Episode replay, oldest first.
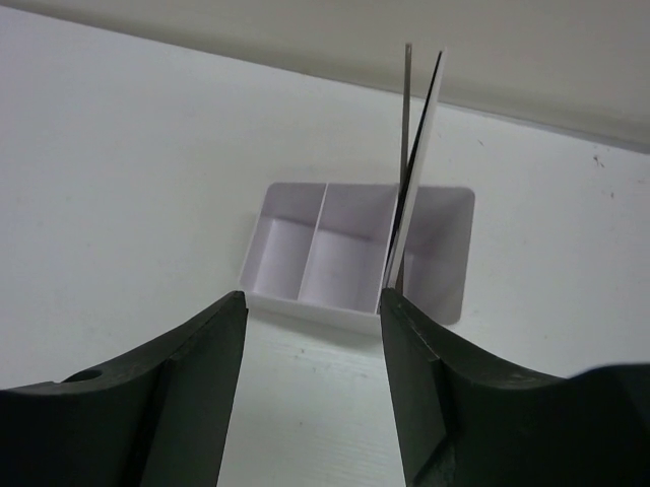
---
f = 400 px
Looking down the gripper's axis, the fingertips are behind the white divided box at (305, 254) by 154 millimetres.
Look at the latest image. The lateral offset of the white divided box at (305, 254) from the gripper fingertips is 13 millimetres to the left.
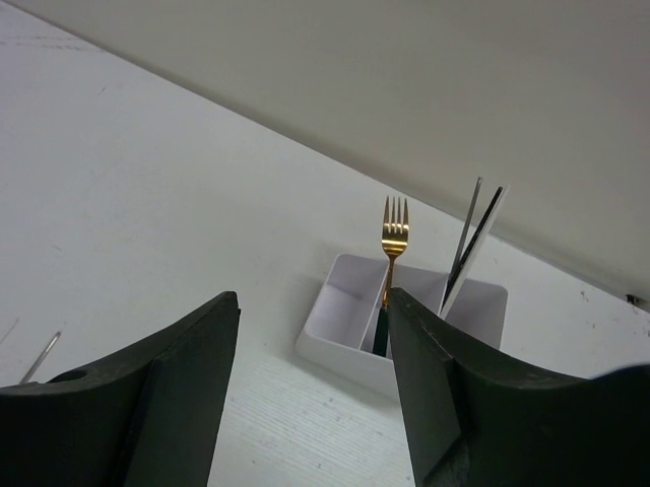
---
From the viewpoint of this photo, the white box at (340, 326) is 435 millimetres away.
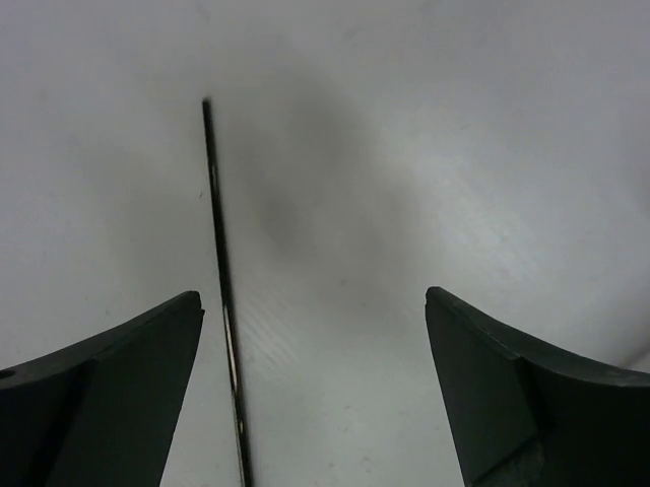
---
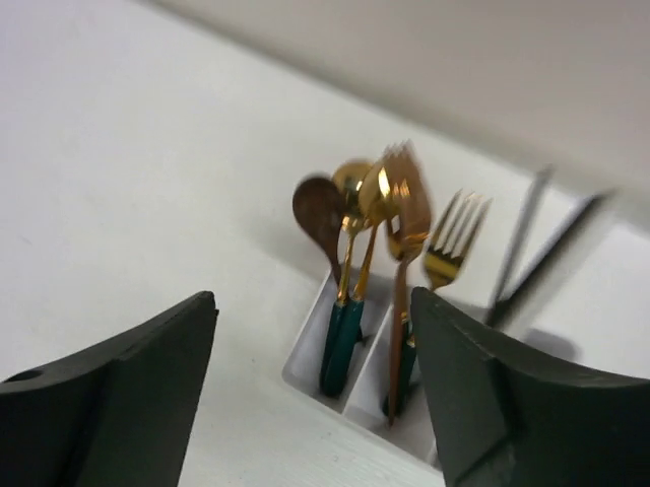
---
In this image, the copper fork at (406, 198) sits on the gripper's right.
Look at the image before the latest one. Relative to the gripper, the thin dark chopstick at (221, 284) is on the left.
